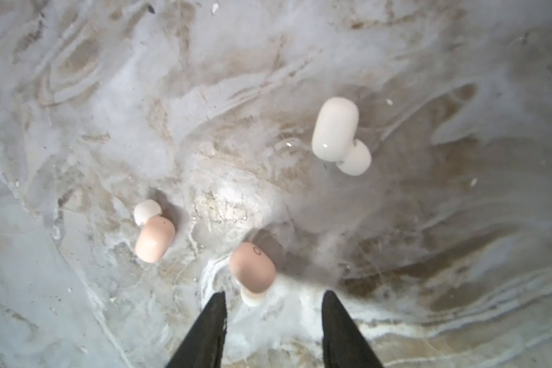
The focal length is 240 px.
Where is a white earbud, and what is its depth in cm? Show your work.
Position in the image: (336, 147)
Edge pixels: (327, 100), (347, 174)
Apparent size = sqrt((347 - 327)**2 + (174 - 100)**2) = 77 px
Physical size ~ 2.6 cm
Depth = focal length * physical size / apparent size = 240 * 2.6 / 77 = 8.1 cm
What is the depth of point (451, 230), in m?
0.092
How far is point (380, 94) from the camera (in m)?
0.090
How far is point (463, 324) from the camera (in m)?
0.098
